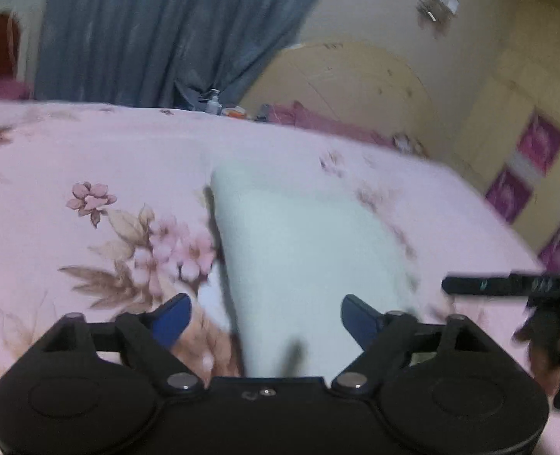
> From the camera, how far is the spot at x=478, y=41 in m?
1.52 m.
> what is distance between the spot at x=293, y=48 and the spot at x=421, y=31
Answer in m.
0.96 m.
> What's the distance to the spot at x=41, y=318 from the camera position in m?
0.13 m.
